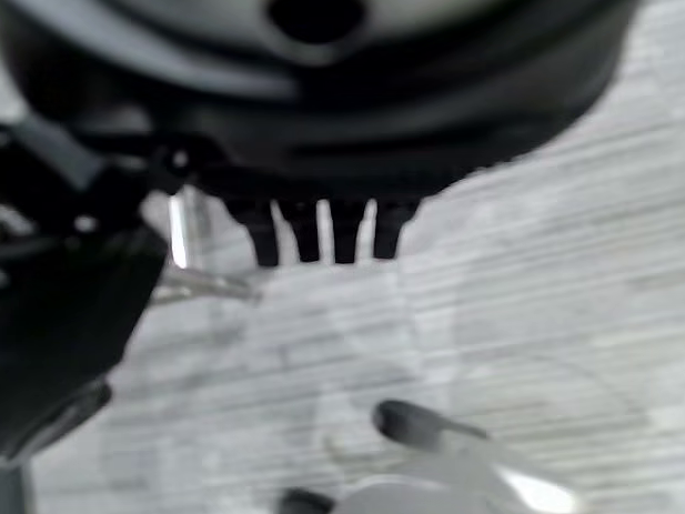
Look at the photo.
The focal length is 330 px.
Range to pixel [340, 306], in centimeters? That's 63.9 centimeters.
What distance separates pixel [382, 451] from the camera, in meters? Close to 0.575 meters.
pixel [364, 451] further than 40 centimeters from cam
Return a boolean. True
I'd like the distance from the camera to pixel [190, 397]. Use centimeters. I'd estimate 71.1 centimeters.
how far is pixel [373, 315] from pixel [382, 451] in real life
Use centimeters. Around 23.5 centimeters, point to point.
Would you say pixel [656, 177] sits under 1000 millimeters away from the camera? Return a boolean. True
